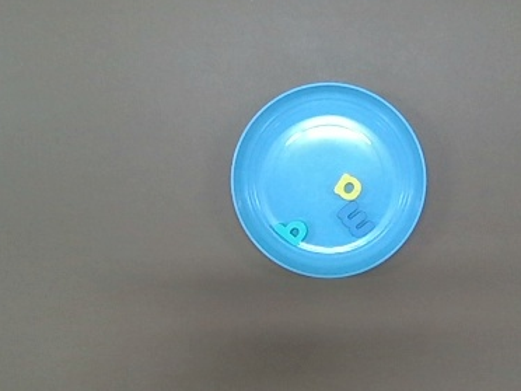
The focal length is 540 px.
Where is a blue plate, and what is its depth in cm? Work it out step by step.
Pixel: (299, 153)
Edges: (230, 180), (426, 180)
Size in pixels = 426 - 230 = 196 px
True size ~ 19.9 cm
Distance from the camera = focal length * true size / size in pixels = 540 * 19.9 / 196 = 54.8 cm
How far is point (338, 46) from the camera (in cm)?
55.5
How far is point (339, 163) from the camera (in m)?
0.564
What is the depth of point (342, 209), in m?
0.569
